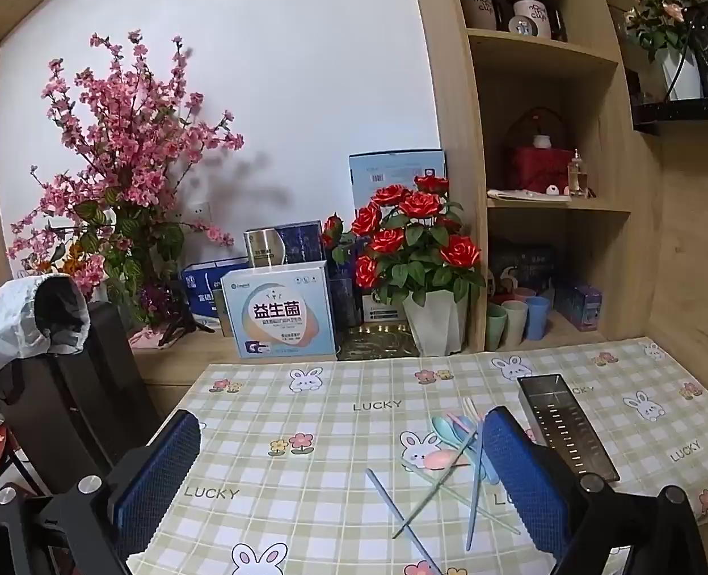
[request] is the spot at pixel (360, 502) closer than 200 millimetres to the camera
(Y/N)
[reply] N
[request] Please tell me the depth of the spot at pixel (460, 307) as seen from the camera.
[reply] 774 millimetres
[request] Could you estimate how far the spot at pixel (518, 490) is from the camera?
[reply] 79 millimetres
